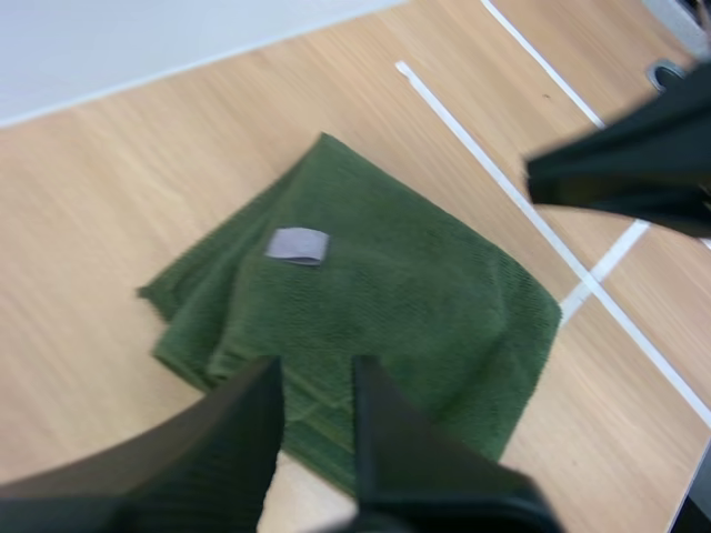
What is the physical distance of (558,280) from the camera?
1.087ft

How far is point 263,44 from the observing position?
330mm

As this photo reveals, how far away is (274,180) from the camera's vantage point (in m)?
0.292

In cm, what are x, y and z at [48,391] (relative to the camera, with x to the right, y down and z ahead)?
(-15.5, 6.3, 21.0)

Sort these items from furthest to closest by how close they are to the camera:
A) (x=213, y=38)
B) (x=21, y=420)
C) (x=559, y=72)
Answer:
(x=559, y=72) → (x=213, y=38) → (x=21, y=420)

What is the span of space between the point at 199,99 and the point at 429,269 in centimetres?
19.7

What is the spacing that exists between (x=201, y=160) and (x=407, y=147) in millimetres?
153

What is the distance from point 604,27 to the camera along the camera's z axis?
494mm

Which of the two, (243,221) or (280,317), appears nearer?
(280,317)

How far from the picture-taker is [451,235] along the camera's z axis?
0.288m

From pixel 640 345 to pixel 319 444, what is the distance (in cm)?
26.3

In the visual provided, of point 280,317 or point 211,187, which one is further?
point 211,187

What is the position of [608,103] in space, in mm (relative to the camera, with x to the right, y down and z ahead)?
(252, -165, 440)

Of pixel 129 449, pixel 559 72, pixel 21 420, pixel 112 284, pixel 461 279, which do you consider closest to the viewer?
pixel 129 449

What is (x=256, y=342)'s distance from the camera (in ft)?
0.722

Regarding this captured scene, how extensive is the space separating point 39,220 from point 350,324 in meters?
0.183

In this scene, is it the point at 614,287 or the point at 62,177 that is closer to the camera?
the point at 62,177

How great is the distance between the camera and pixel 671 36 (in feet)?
1.744

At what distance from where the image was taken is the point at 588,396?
11.80 inches

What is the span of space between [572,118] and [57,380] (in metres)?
0.454

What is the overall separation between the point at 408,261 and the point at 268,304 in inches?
3.56

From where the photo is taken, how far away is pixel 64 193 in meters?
0.248

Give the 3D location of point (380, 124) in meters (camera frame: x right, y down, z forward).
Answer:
(0.014, -0.109, 0.339)
